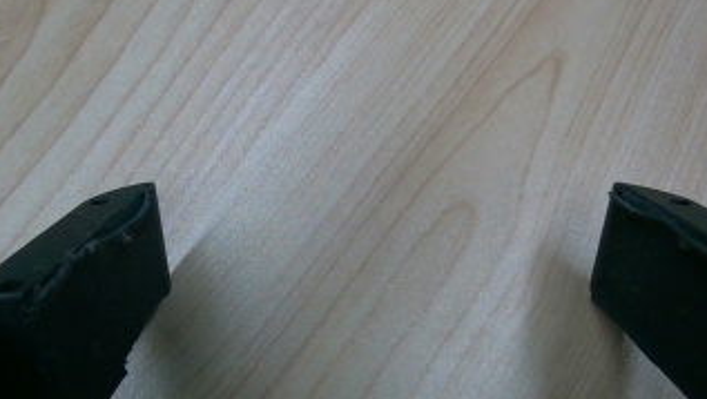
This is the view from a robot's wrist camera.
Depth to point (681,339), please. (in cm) 7.3
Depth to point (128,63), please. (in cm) 12.1
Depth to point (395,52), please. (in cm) 12.4
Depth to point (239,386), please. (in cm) 8.9
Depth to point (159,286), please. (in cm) 8.7
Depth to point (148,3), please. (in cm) 13.0
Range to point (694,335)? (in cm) 7.0
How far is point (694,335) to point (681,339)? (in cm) 0.3
